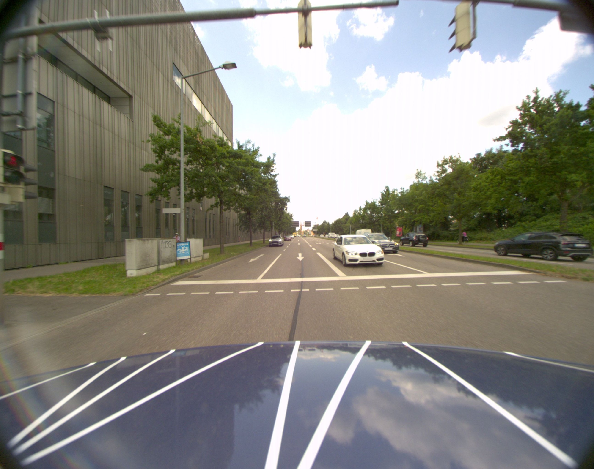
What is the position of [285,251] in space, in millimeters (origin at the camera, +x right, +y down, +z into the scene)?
(-1264, 1454, 20165)

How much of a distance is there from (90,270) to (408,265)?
14.2 m

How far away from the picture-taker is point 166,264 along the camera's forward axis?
29.8 feet

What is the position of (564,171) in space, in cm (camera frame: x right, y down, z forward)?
(1800, -442, 1410)

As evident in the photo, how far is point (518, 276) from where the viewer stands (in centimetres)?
684

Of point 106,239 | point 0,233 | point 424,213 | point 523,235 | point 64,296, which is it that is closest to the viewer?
point 64,296

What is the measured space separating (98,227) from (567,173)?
31719 mm

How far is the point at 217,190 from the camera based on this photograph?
14.9 m

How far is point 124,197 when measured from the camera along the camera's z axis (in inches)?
598

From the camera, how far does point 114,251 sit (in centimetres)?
1434

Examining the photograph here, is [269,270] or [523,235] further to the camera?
[523,235]

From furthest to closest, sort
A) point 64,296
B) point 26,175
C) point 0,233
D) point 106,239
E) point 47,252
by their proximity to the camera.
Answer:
point 106,239 > point 47,252 > point 0,233 > point 64,296 > point 26,175

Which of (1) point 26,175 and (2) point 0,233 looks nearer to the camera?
(1) point 26,175

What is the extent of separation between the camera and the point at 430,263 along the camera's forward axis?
10.2 meters

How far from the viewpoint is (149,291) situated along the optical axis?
641 cm

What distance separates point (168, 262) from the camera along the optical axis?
9221 millimetres

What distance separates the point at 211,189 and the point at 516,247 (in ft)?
64.8

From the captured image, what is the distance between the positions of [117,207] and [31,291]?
34.8 ft

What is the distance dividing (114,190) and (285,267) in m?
13.5

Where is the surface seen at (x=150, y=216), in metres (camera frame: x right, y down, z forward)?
(-12.64, -1.77, 17.89)

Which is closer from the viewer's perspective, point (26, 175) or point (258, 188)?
point (26, 175)

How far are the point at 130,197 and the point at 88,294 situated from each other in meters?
12.7

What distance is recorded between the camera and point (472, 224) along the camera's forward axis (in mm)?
32095
